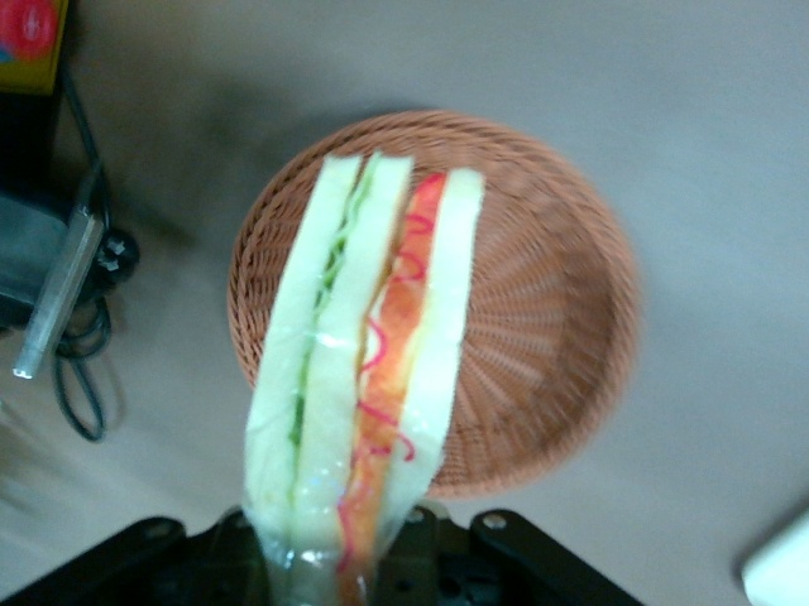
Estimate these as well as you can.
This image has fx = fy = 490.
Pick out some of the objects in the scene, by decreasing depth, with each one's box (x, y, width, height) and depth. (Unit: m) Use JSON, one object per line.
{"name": "brown wicker basket", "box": [229, 111, 409, 386], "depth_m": 0.382}
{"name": "black electronic device", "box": [0, 66, 140, 376], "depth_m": 0.345}

